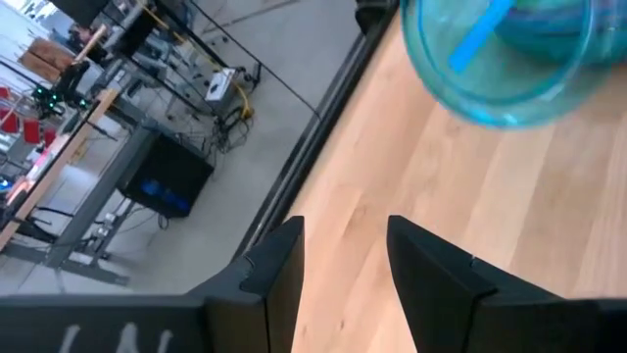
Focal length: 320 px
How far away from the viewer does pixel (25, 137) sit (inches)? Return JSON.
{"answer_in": 94.0}
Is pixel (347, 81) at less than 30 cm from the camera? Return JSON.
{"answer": false}
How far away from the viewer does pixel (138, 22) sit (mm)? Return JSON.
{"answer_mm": 2729}
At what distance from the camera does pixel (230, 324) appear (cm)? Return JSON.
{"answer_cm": 4.1}
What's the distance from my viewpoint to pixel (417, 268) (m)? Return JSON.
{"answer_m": 0.082}
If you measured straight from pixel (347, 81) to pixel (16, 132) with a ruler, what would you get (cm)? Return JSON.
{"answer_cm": 293.5}
